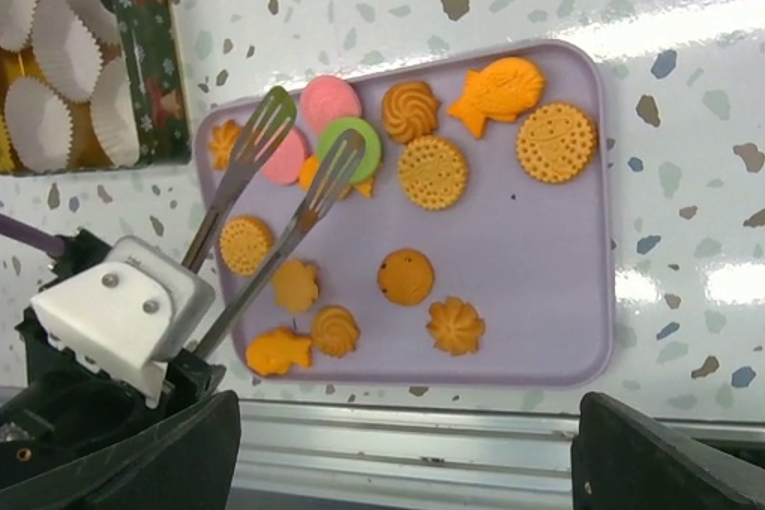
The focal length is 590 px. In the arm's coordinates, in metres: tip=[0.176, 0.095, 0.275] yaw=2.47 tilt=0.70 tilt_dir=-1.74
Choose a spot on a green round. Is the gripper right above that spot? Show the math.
Green round: at (372, 149)
Where the gripper would land: (566, 261)
Error right in the image ~ -0.128 m
Error up in the image ~ 0.072 m
Image right, in the arm's axes = (cos(yaw), sin(yaw)) = (cos(2.47), sin(2.47)) = (-0.783, 0.622)
Image up, in the arm's axes = (-sin(yaw), cos(yaw)) = (-0.622, -0.783)
Move = error right * image right + error up * image up = -0.128 * (-0.783, 0.622) + 0.072 * (-0.622, -0.783) = (0.055, -0.136) m
Goal = tip + move = (0.176, 0.095) + (0.055, -0.136) = (0.231, -0.041) m
Distance to move = sqrt(0.055**2 + (-0.136)**2) = 0.147 m
Lined up (within 0.02 m)? 0.147 >= 0.02, so no
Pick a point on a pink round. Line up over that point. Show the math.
Pink round: at (327, 102)
Where the gripper would land: (566, 261)
Error right in the image ~ -0.163 m
Error up in the image ~ 0.102 m
Image right, in the arm's axes = (cos(yaw), sin(yaw)) = (cos(2.47), sin(2.47)) = (-0.783, 0.622)
Image up, in the arm's axes = (-sin(yaw), cos(yaw)) = (-0.622, -0.783)
Move = error right * image right + error up * image up = -0.163 * (-0.783, 0.622) + 0.102 * (-0.622, -0.783) = (0.064, -0.181) m
Goal = tip + move = (0.176, 0.095) + (0.064, -0.181) = (0.240, -0.086) m
Distance to move = sqrt(0.064**2 + (-0.181)**2) = 0.192 m
Lined up before moving (within 0.02 m)? 0.192 >= 0.02, so no
